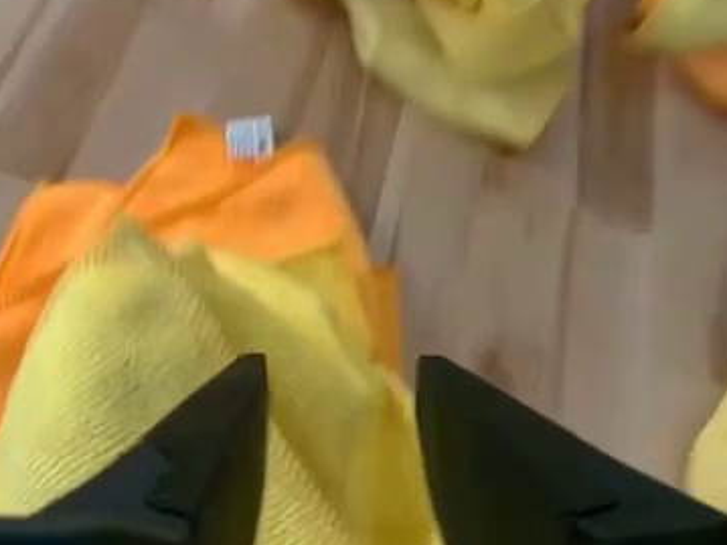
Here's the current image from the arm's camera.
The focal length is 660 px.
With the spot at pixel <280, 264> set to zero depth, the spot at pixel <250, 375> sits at -15.0 cm.
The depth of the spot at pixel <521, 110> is 33.0 cm.
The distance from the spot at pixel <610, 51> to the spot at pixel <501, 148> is 10.2 cm.
